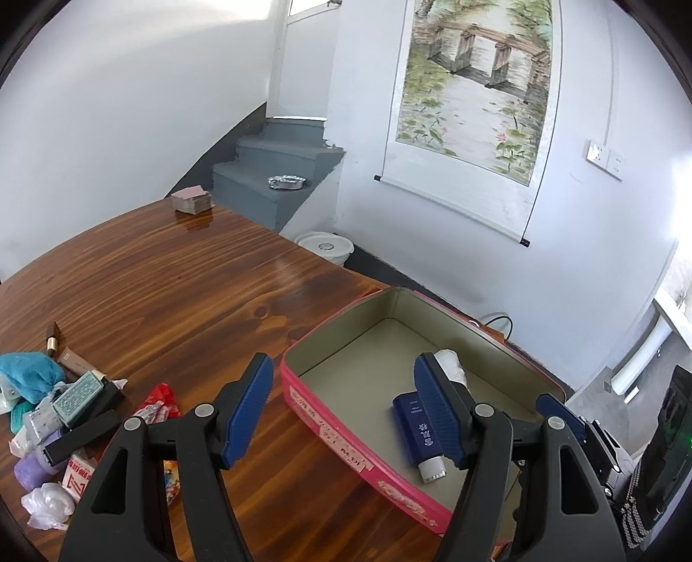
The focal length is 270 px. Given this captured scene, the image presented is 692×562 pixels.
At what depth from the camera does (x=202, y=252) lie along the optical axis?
426 millimetres

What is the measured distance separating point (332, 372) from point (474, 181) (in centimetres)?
102.1

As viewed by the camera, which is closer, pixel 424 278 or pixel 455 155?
pixel 455 155

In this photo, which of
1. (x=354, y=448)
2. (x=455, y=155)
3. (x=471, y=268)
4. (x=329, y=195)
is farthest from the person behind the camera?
(x=329, y=195)

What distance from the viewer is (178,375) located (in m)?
0.234

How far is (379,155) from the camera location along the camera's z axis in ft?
3.969

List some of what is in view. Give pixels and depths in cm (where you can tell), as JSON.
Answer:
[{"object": "white cap", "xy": [432, 470], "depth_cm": 16.9}, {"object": "pink tin box", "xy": [342, 437], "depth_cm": 17.0}, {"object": "white crumpled plastic bag", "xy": [450, 365]}, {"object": "wooden table", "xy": [173, 277], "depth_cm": 36.1}]

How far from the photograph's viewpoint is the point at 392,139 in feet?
3.661

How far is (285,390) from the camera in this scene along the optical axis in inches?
8.55

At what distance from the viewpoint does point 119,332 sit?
25.8 centimetres

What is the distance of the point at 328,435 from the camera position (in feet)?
0.616

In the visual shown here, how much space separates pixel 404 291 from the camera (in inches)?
12.18

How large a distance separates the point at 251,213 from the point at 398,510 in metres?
1.569

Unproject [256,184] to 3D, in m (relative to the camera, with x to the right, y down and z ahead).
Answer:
(-0.475, -0.583, 1.357)

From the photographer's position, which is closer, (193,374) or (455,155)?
(193,374)

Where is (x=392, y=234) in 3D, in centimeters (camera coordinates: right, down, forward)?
(26.9, -28.6, 135.3)

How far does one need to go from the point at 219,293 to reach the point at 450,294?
3.736 feet

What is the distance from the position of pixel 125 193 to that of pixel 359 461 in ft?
6.417
